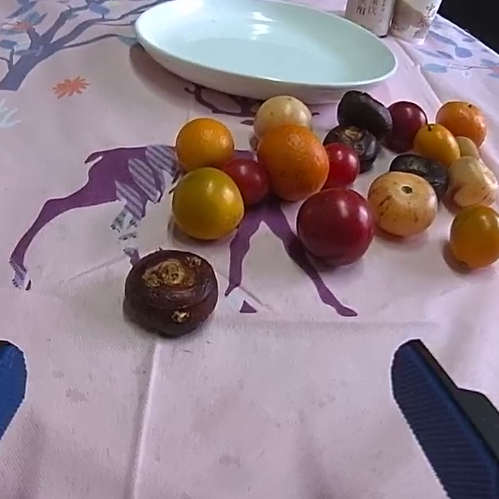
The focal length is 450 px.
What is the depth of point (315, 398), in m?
0.176
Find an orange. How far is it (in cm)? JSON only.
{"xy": [293, 154], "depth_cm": 25.0}
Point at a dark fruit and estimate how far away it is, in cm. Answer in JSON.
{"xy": [171, 288], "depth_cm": 19.1}
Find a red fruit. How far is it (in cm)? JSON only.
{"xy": [333, 223], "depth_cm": 21.7}
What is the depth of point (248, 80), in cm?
31.7
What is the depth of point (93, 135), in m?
0.308
